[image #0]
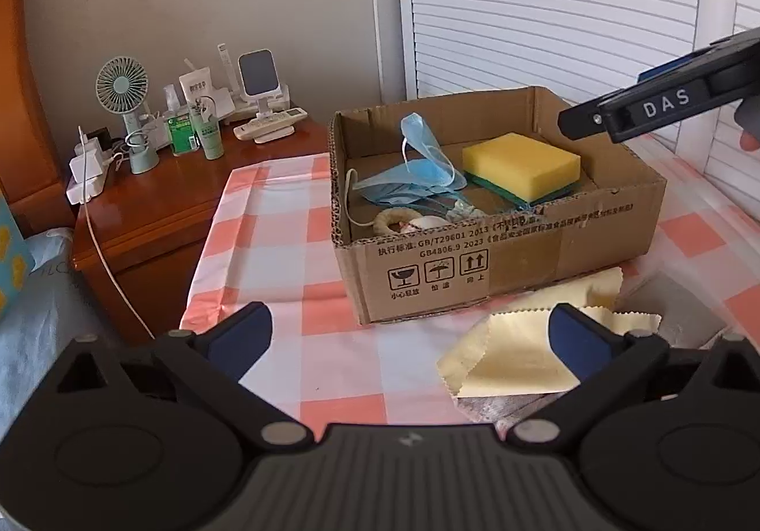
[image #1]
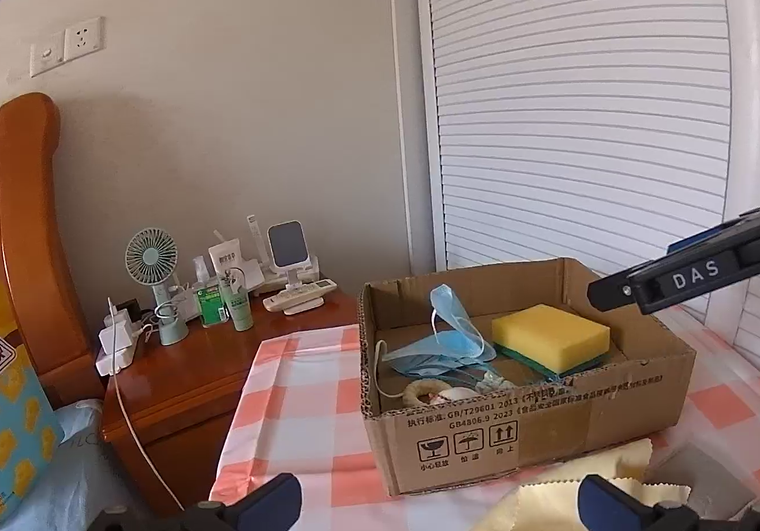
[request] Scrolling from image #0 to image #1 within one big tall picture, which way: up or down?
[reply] up
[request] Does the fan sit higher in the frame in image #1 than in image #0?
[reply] no
